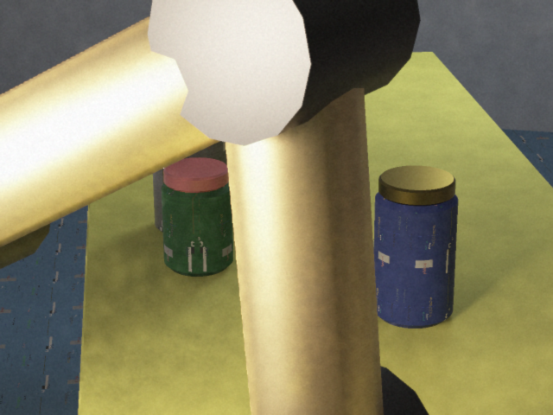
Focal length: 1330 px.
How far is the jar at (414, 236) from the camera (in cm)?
120.8
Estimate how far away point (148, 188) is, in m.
1.555
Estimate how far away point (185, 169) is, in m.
1.304
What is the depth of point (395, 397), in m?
0.811
